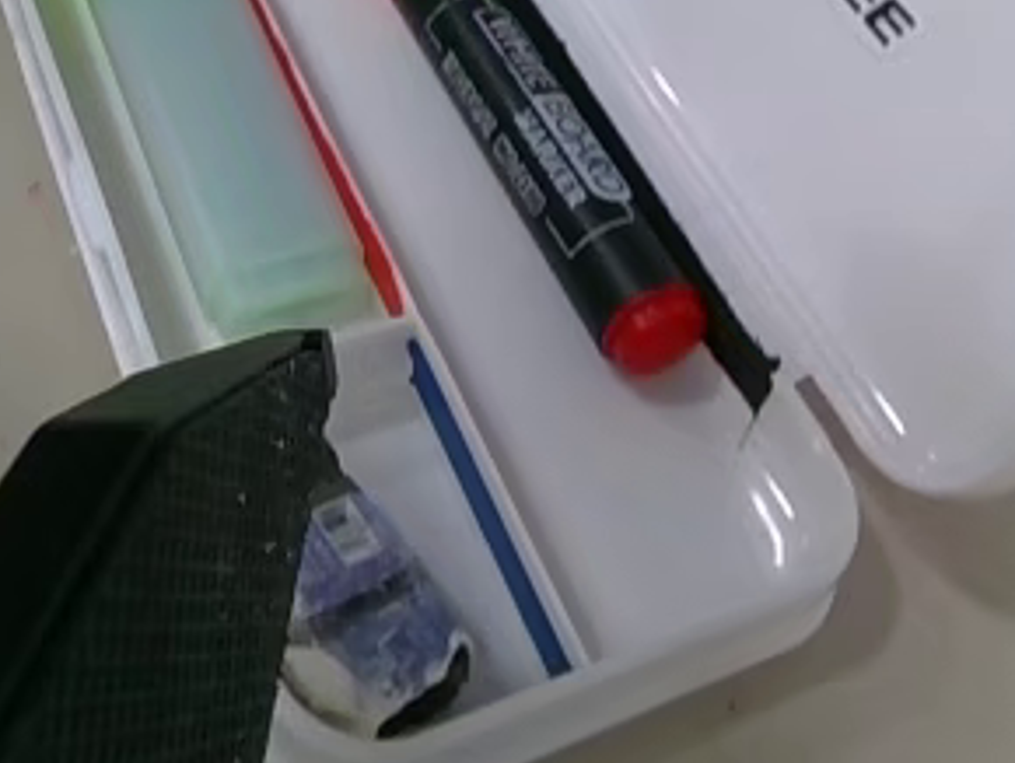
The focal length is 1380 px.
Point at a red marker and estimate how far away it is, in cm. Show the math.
Position in the image: (547, 155)
Endpoints: (481, 144), (564, 92)
Apparent size = sqrt((564 - 481)**2 + (144 - 92)**2) = 98 px
Actual size ~ 1.7 cm
Depth = focal length * actual size / apparent size = 1380 * 1.7 / 98 = 23.9 cm
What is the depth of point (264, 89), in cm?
24.0
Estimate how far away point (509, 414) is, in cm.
22.7
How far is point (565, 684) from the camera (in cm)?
18.7
